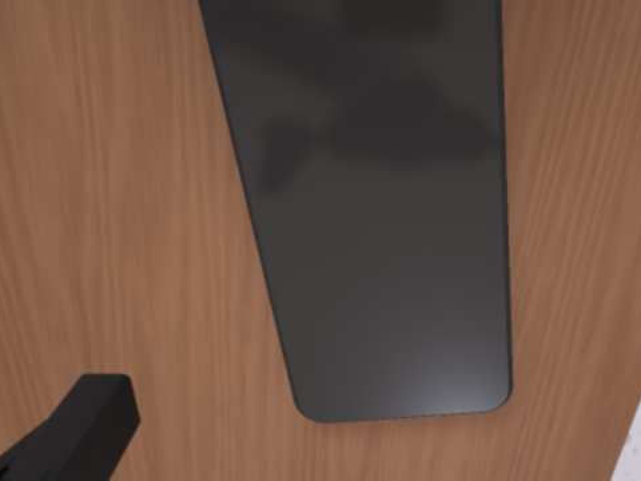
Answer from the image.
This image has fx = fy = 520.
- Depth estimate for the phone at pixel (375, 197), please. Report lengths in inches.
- Approximately 5.9 in.
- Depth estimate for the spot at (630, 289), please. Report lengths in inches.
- Approximately 6.3 in.
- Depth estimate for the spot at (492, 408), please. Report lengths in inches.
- Approximately 6.9 in.
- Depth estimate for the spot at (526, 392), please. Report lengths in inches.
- Approximately 7.1 in.
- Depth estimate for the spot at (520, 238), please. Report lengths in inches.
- Approximately 6.2 in.
